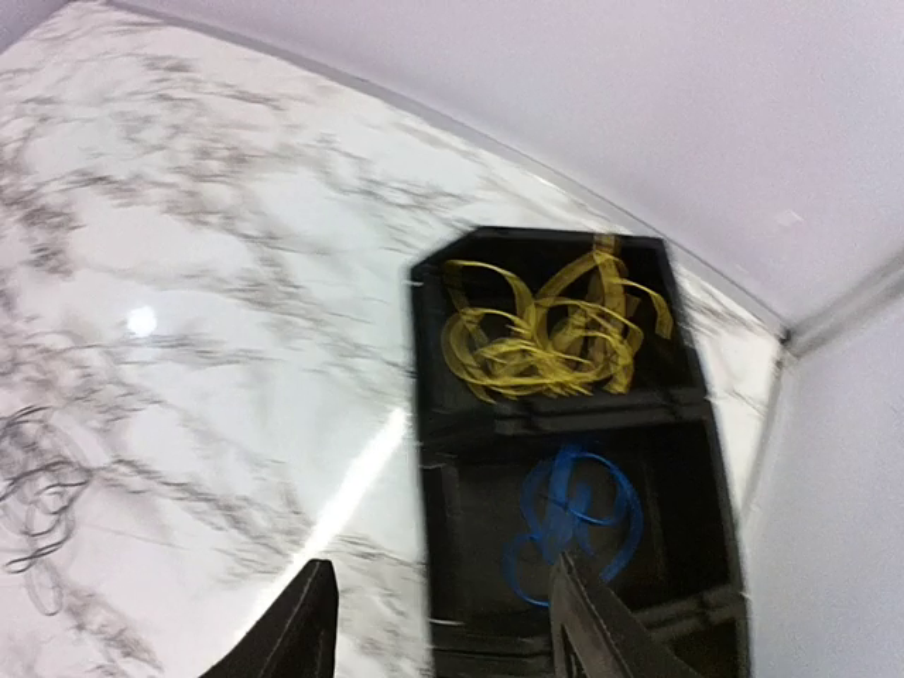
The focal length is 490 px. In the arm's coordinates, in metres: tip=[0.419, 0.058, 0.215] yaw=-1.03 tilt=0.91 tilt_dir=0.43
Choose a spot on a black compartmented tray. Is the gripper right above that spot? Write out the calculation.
Black compartmented tray: pixel (534, 254)
Spot straight below the gripper: (393, 563)
Error right in the picture ≈ 0.083 m
Error up in the picture ≈ 0.186 m
Picture right, in the arm's axes = (cos(yaw), sin(yaw)) = (cos(-1.03), sin(-1.03)) = (0.515, -0.857)
Picture up, in the arm's axes = (-sin(yaw), cos(yaw)) = (0.857, 0.515)
Move = error right · picture right + error up · picture up = 0.083 · (0.515, -0.857) + 0.186 · (0.857, 0.515) = (0.202, 0.025) m
New position = tip + move = (0.419, 0.058) + (0.202, 0.025) = (0.621, 0.083) m
Length of the move = √(0.202² + 0.025²) = 0.204 m
Lined up (within 0.02 m)? 0.204 ≥ 0.02, so no
